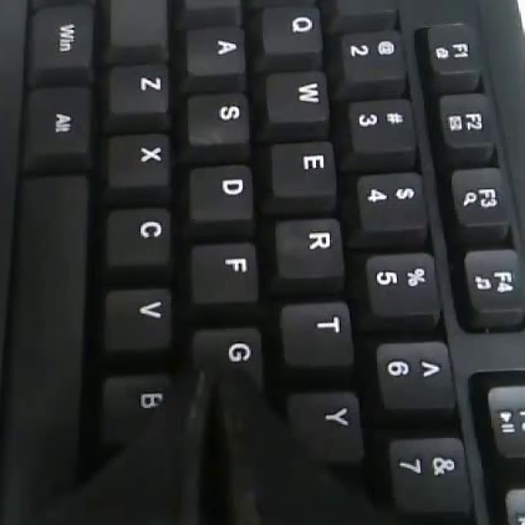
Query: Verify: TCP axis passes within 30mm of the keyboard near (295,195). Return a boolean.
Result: False
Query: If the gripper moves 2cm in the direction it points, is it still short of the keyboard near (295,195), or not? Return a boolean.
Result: True
